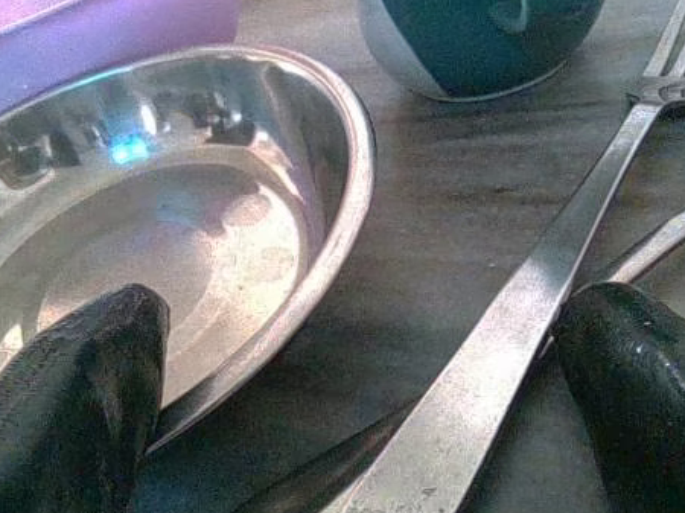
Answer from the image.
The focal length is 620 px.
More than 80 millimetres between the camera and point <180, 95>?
Yes
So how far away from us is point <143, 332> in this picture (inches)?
Approx. 3.5 inches
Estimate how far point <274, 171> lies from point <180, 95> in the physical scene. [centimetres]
Approx. 4.7 centimetres
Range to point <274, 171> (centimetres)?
Approx. 16.7 centimetres
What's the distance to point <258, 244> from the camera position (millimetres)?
Approx. 154 millimetres
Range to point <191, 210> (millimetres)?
Approx. 175 millimetres
